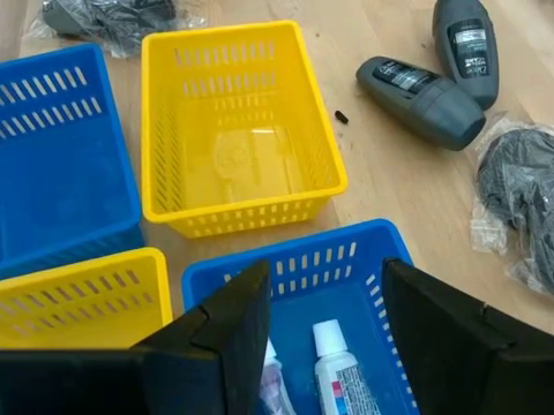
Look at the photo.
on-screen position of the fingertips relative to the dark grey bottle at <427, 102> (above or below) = below
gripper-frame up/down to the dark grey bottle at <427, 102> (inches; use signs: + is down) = -1.4
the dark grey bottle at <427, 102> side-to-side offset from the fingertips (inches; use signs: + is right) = 3.4
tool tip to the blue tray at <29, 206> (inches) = 9.7
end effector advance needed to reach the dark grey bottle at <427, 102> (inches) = 7.2
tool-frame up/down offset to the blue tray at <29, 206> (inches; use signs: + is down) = 1.3
